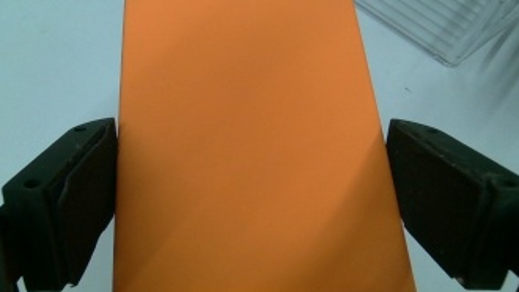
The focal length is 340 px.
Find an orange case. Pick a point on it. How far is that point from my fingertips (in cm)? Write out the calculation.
Where the fingertips would meet: pixel (258, 160), depth ≈ 11.4 cm
Orange case: pixel (260, 244), depth ≈ 8.2 cm
Ahead = object depth - fingertip depth = 8.2 - 11.4 = -3.2 cm
Right of the fingertips ≈ -0.2 cm
Down from the fingertips ≈ 1.8 cm
Distance = √(ahead² + right² + down²) = √((-3.2)² + (-0.2)² + 1.8²) = 3.7 cm
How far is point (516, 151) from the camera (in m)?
0.23
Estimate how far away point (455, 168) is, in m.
0.07
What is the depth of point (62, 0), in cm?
26.8
